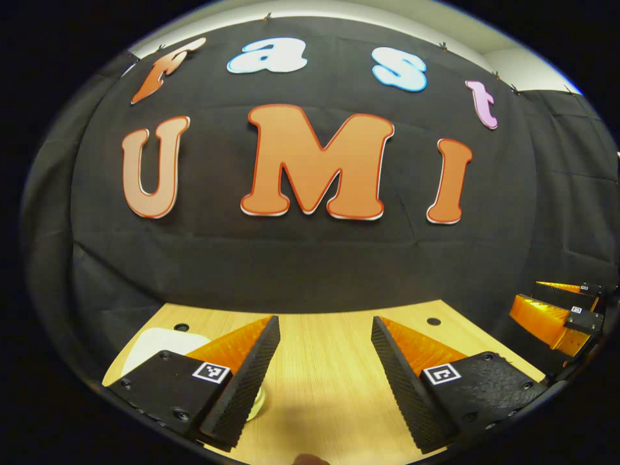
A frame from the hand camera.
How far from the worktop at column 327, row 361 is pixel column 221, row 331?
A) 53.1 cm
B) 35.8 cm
B
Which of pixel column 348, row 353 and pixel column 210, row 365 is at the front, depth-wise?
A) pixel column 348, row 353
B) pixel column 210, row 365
B
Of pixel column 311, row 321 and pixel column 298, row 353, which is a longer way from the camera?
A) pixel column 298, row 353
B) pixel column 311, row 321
B
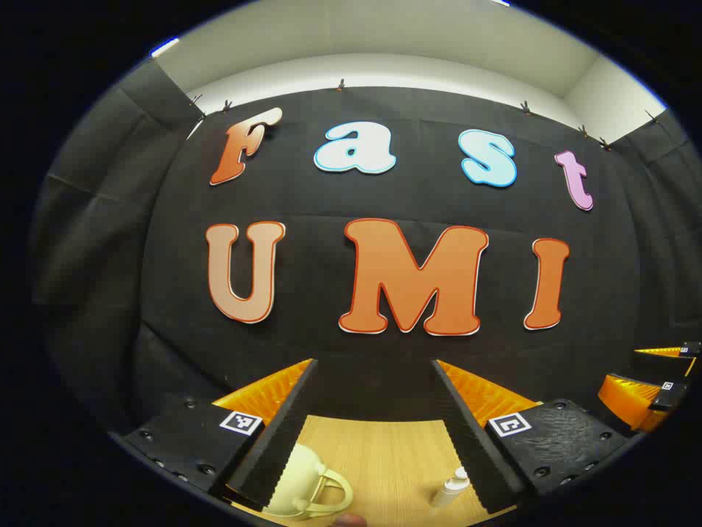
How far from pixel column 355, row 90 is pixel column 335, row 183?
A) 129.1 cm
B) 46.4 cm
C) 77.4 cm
B
